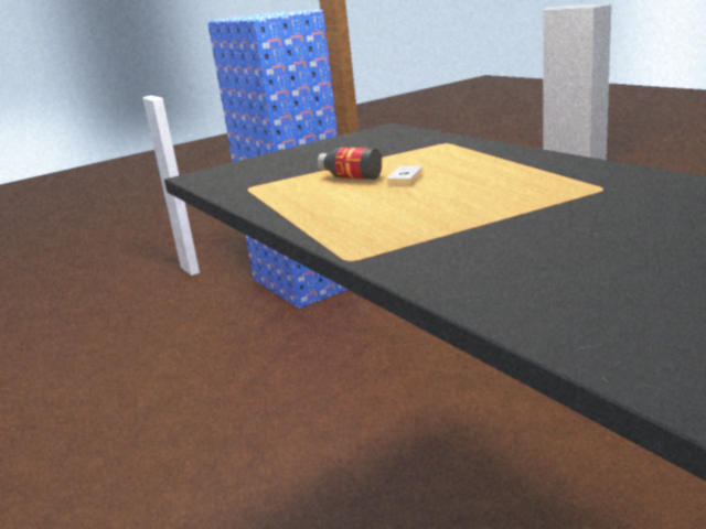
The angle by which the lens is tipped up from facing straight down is 67°.
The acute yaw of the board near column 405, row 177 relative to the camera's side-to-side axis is 68°.
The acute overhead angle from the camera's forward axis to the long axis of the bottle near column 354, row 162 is 57°.
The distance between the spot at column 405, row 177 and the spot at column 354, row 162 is 9.9 centimeters.
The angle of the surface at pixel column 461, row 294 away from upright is 90°.
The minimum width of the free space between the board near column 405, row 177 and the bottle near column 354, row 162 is 3.1 centimeters.
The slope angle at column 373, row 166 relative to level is 90°.
